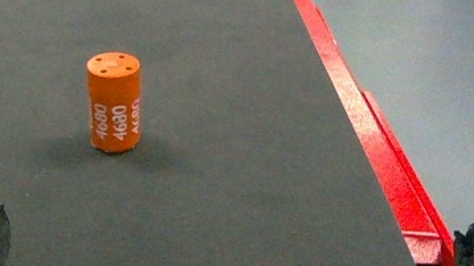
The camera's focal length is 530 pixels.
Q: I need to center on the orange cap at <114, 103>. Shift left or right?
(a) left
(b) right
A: a
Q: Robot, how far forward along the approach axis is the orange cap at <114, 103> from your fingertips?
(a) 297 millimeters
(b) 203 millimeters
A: a
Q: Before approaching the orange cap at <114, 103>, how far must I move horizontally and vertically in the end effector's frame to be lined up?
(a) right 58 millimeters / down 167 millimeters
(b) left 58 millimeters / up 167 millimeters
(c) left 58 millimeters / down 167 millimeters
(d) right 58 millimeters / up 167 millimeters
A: c
